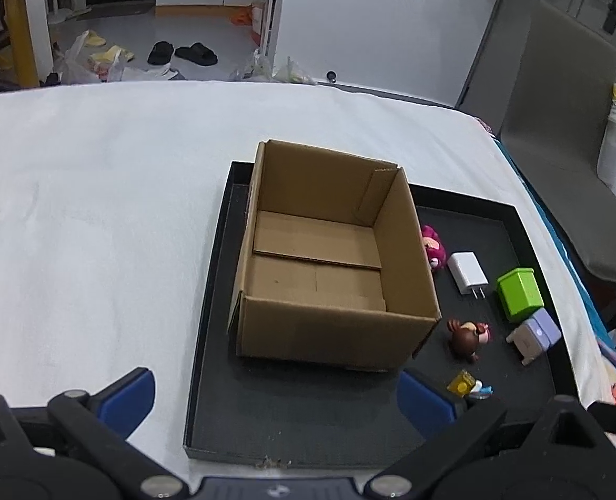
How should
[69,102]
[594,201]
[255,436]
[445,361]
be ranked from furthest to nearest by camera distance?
[594,201] > [69,102] > [445,361] > [255,436]

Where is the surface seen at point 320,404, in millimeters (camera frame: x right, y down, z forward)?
(12, 130, 318)

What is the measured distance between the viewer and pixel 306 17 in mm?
1371

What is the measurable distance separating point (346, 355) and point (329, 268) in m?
0.119

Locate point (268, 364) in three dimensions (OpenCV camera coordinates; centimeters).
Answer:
(-3.4, 9.9, 33.0)

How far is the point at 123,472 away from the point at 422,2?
67.58 inches

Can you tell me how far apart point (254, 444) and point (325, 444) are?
0.058 metres

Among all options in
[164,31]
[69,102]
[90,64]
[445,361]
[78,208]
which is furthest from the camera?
[164,31]

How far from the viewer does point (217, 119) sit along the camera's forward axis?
599 mm

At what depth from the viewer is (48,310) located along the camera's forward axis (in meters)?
0.330

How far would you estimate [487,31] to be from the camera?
1394 mm

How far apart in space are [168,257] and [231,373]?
152mm

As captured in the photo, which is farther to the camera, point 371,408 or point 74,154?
point 74,154

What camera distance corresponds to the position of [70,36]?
184.7 cm

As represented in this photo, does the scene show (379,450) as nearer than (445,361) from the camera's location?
Yes

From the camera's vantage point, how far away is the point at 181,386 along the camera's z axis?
0.311 meters

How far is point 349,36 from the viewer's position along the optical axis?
4.750 ft

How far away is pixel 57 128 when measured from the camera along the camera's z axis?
0.539 metres

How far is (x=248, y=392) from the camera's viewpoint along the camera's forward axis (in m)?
0.312

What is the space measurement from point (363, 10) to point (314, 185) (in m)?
1.314

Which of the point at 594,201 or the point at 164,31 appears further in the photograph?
the point at 164,31

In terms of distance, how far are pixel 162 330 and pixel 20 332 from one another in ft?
0.495

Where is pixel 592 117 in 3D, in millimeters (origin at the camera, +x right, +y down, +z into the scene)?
(776, -371, 819)
